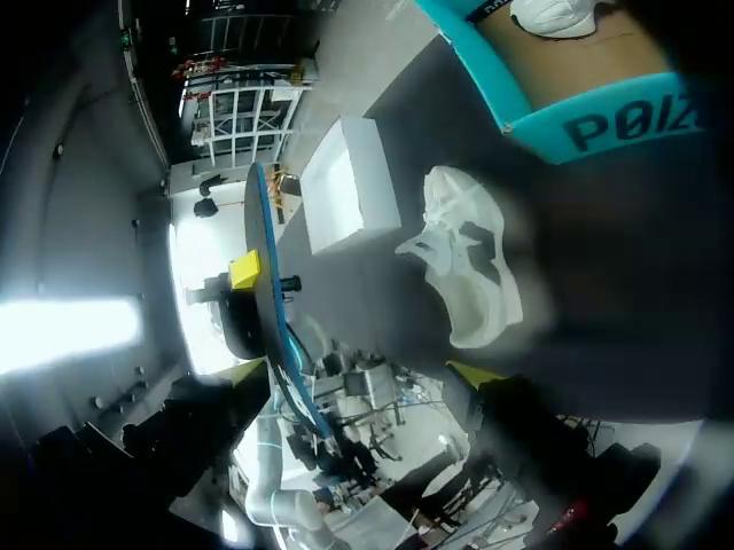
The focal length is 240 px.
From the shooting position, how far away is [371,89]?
64.84 inches

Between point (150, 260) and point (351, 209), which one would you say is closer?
point (351, 209)

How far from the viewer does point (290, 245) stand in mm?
1553

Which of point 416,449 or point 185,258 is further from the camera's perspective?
point 185,258

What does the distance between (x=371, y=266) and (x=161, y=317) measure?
4.791m

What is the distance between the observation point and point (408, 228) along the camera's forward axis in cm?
51.4

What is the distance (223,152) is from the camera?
3.953 meters

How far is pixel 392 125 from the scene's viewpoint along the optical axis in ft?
1.529

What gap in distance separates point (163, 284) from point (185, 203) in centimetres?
166.7

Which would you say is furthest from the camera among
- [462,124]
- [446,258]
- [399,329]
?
[399,329]

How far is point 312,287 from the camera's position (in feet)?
4.149

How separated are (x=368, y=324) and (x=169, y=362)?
4.821 m

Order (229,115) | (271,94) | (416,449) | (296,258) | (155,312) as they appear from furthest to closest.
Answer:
(155,312) → (229,115) → (271,94) → (416,449) → (296,258)

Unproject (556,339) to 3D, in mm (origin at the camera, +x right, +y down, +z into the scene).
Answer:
(287, 89, 255)

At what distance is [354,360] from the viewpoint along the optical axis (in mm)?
2373

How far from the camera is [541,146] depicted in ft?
0.524

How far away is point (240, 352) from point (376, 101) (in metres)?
0.605

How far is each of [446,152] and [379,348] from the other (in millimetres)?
599

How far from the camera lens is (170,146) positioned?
325.1 centimetres

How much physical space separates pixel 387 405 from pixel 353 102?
2950 millimetres

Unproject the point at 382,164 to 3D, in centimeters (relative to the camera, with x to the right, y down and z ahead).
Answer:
(5.4, -26.4, 51.7)

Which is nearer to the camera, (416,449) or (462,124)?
(462,124)

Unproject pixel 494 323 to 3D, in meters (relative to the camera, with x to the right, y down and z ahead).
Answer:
(0.187, 0.062, 0.291)
